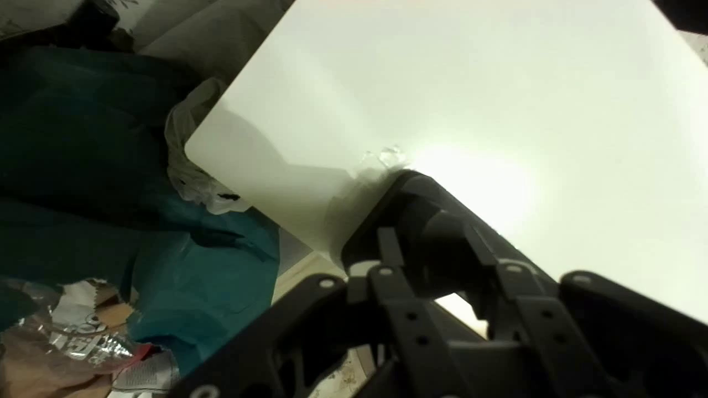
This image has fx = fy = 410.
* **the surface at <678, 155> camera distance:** 8.1 in
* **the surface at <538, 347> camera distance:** 3.4 in
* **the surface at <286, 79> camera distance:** 6.7 in
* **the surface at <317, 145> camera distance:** 7.3 in
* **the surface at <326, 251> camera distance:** 8.2 in
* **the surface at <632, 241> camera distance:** 9.1 in
